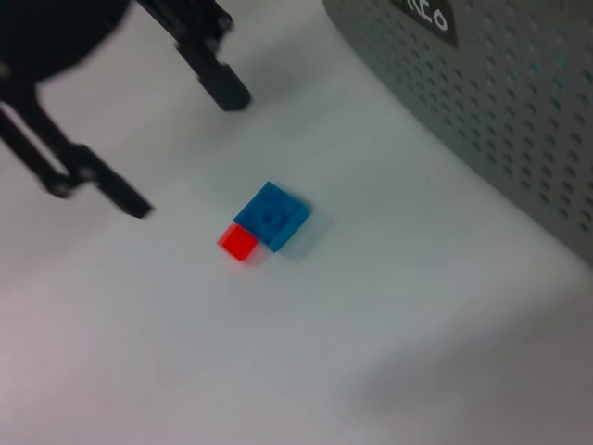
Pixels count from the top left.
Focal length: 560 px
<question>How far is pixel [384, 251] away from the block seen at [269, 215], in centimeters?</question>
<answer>7.1 cm</answer>
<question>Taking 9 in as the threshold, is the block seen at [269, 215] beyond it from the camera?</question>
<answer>yes</answer>
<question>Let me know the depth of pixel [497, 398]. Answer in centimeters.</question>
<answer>25.0 cm</answer>
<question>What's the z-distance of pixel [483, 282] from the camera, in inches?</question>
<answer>10.8 in</answer>
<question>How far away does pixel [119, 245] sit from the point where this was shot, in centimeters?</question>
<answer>36.3 cm</answer>
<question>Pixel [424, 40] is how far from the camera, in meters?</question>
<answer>0.248 m</answer>
